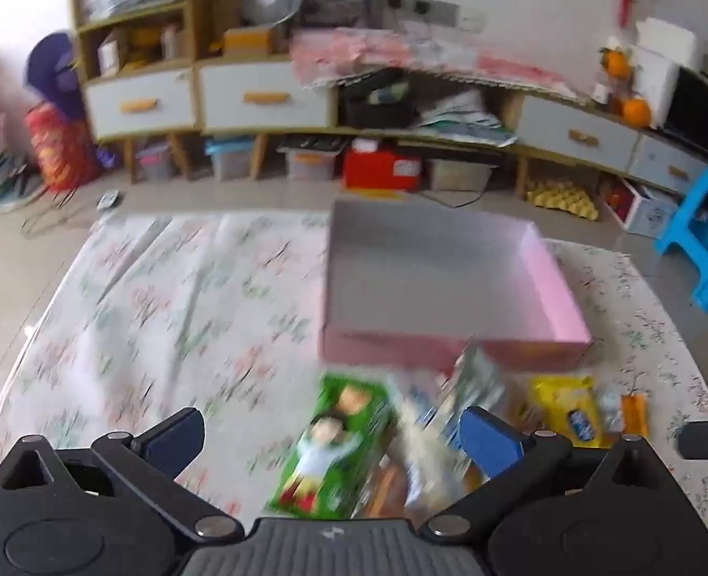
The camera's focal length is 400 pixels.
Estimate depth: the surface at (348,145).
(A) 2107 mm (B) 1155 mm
(B) 1155 mm
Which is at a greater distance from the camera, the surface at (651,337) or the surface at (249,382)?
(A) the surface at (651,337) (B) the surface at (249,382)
(A) the surface at (651,337)
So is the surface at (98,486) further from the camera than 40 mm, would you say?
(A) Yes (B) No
(A) Yes
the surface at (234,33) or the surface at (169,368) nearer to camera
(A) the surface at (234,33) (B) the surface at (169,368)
(B) the surface at (169,368)
